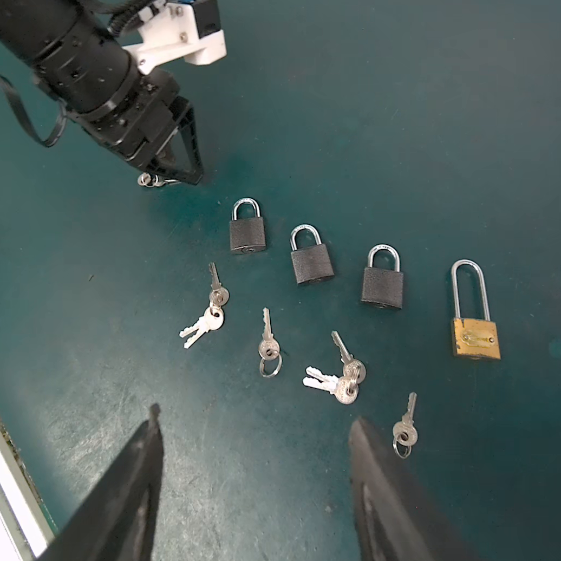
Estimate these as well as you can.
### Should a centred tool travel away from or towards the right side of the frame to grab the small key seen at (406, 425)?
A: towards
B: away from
A

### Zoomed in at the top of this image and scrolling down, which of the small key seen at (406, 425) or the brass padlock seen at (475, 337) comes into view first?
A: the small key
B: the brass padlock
B

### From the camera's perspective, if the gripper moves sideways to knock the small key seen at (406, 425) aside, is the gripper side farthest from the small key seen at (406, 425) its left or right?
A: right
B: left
B

